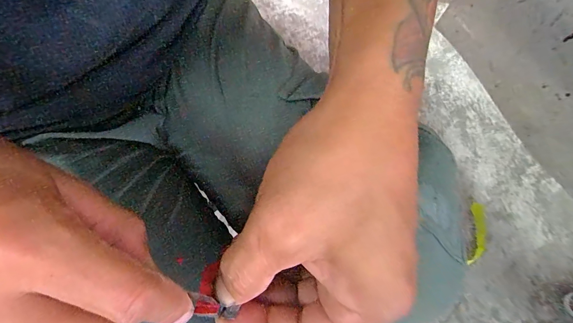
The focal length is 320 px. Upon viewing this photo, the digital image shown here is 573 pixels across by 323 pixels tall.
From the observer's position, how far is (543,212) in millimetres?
640

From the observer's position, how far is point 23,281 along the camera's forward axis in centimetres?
9.0

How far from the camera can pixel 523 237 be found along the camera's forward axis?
2.077ft

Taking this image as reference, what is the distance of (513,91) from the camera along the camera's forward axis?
1.575 ft

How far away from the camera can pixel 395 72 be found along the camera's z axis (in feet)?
0.406

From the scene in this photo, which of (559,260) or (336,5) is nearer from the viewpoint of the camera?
(336,5)

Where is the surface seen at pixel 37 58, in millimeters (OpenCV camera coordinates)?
(-189, -78, 232)

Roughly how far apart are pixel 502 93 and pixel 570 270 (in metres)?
0.376

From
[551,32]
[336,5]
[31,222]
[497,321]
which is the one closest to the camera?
[31,222]

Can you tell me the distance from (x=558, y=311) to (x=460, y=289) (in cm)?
16.0

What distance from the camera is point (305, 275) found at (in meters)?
0.167

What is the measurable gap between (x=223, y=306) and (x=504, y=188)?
682 mm

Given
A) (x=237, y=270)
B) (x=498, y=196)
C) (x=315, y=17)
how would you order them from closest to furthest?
(x=237, y=270)
(x=498, y=196)
(x=315, y=17)

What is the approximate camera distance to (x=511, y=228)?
63.9 centimetres

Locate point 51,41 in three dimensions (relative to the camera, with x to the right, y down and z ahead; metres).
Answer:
(-0.179, -0.091, 0.233)

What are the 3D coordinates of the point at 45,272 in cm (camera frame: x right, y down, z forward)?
(-7.4, 3.4, 9.2)

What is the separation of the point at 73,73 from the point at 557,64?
52.9cm

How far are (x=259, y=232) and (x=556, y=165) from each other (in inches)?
20.31

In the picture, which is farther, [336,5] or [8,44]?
[8,44]

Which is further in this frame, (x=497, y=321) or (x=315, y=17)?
(x=315, y=17)

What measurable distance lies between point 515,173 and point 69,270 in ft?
2.509

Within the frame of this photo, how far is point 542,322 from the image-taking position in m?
0.583

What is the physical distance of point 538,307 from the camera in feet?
1.942
